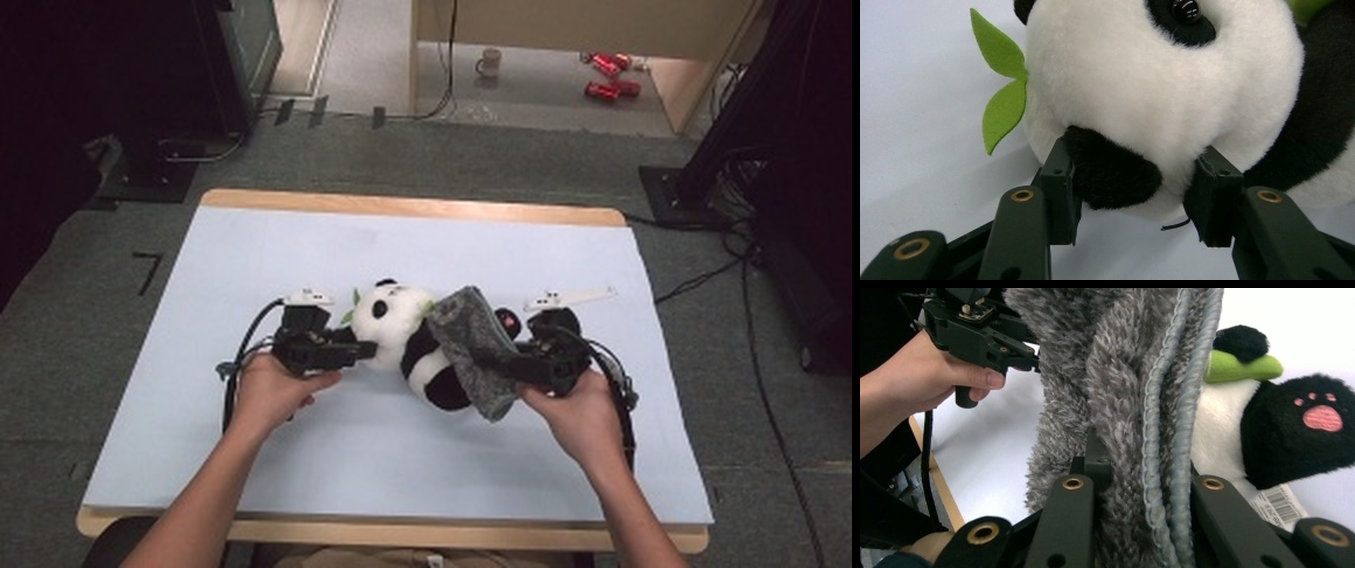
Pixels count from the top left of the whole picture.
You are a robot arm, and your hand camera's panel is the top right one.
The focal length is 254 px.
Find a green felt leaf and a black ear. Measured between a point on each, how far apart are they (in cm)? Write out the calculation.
Green felt leaf: at (1005, 111), depth: about 11.4 cm
Black ear: at (1111, 175), depth: about 8.4 cm
Offset in the image plane: about 5.4 cm
Depth offset = 11.4 - 8.4 = 3.0 cm
Distance = sqrt(offset in the image plane^2 + depth offset^2) = sqrt(5.4^2 + 3.0^2) = 6.2 cm
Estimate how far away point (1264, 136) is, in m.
0.09
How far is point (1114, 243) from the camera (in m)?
0.14
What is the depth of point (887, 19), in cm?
15.9
